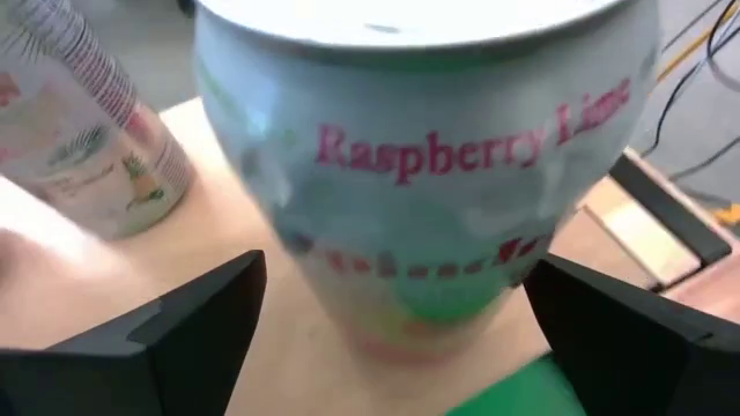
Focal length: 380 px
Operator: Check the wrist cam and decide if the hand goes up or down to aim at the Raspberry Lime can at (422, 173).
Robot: up
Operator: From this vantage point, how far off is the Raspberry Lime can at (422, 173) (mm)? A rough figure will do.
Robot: 48 millimeters
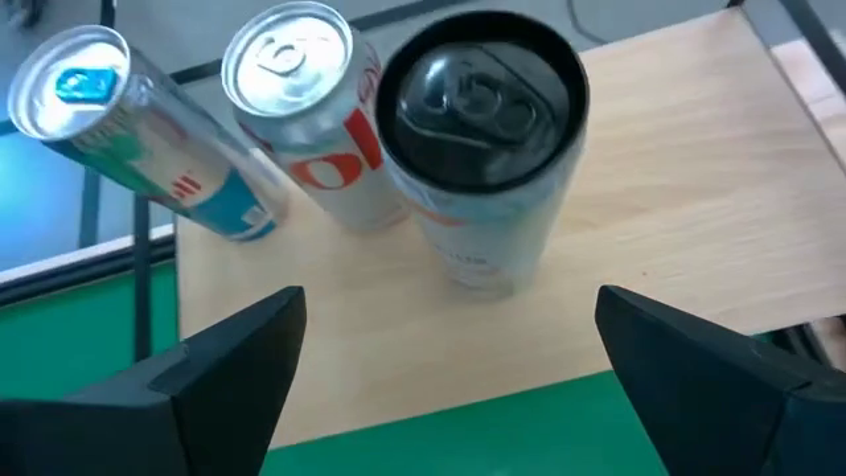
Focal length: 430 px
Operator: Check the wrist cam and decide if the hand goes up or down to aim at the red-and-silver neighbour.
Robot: up
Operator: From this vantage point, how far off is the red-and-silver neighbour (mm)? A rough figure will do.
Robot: 158 millimeters
